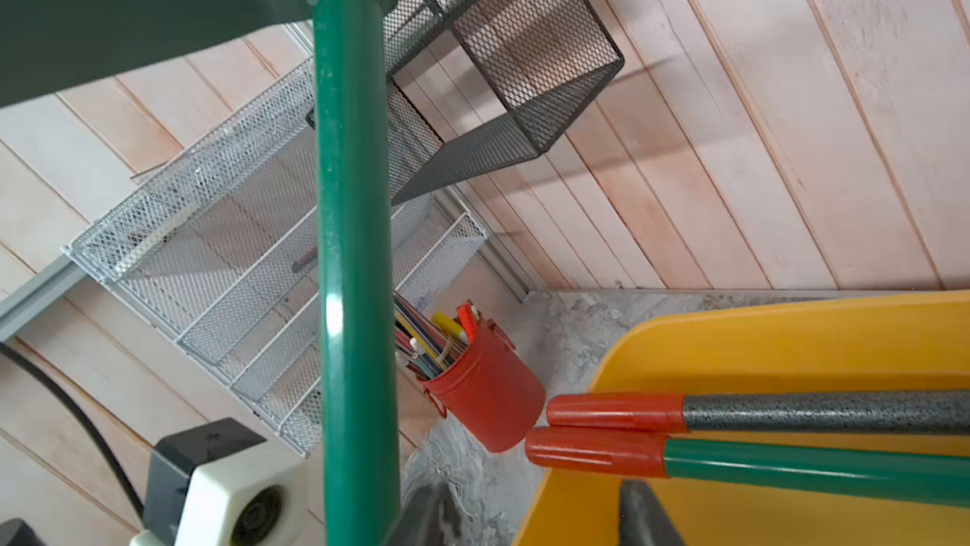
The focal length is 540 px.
Input: With image x growing to the right, if the target is the red grip at pixel column 604, row 410 and the gripper is at the green blade at pixel column 10, row 51, is the error (target x minus gripper x) positive or negative?
Output: positive
Input: Drawing a vertical divider line midway between the green blade at pixel column 10, row 51 and the red grip at pixel column 604, row 410, which side of it is the green blade at pixel column 10, row 51 on, left or right?
Output: left
